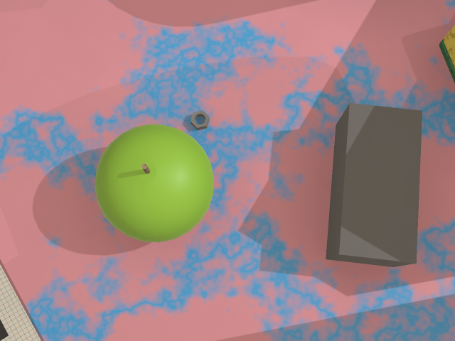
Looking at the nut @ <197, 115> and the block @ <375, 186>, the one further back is the nut.
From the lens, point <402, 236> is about 0.272 m away.
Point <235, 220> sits 0.313 m from the camera.
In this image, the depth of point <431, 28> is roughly 0.338 m.
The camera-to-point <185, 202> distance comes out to 0.266 m.
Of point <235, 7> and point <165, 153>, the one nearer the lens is point <165, 153>.
